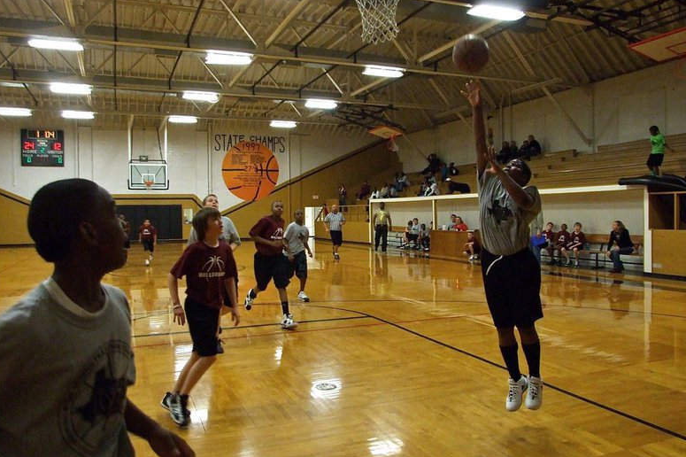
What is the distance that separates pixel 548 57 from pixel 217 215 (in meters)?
17.6

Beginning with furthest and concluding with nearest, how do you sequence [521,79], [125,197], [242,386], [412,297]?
1. [125,197]
2. [521,79]
3. [412,297]
4. [242,386]

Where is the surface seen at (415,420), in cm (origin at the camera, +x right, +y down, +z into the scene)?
(52, 138, 386)

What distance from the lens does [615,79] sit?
18.3 metres

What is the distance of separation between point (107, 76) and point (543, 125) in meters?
16.5

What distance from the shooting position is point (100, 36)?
13492mm

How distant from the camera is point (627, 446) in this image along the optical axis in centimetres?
337

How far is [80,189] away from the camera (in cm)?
136

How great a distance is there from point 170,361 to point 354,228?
20.4 meters

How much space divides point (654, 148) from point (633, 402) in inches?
459

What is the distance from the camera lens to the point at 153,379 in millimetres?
4924

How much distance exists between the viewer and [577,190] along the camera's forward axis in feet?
46.1

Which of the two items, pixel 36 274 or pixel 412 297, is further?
pixel 36 274

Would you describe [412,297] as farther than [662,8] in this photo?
No

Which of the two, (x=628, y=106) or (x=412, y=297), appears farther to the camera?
(x=628, y=106)

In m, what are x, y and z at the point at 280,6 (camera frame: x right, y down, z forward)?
(-1.88, -6.62, 16.01)

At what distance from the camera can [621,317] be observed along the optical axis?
7450 millimetres

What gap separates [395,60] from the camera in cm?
1668

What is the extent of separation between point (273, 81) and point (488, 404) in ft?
61.7

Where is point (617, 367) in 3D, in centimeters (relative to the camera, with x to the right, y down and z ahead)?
(261, 132, 508)

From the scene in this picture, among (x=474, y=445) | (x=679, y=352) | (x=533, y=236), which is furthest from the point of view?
(x=533, y=236)

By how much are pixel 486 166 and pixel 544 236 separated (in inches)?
422

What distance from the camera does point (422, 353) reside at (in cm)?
568
